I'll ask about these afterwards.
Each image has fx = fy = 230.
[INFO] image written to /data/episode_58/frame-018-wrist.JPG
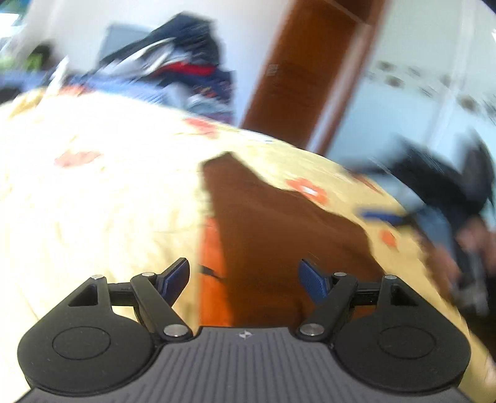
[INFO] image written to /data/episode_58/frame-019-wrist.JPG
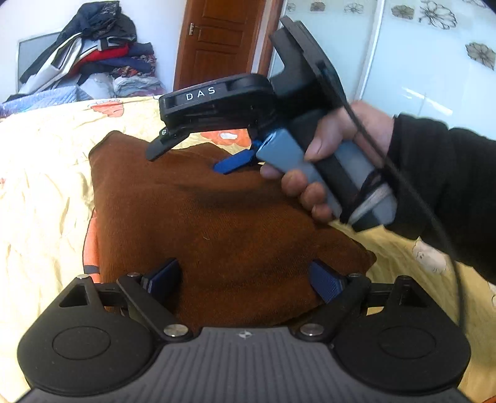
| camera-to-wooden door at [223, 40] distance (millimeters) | 2025 |
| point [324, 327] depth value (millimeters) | 60 |
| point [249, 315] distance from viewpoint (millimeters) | 122 |
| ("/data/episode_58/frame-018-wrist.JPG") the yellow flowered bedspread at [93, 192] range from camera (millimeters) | 211 |
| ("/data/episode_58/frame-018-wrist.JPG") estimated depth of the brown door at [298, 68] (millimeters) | 2208 |
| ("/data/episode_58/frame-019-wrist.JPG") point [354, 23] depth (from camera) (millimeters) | 737 |
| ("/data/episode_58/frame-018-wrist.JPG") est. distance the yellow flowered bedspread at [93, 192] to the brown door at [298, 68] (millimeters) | 2623 |
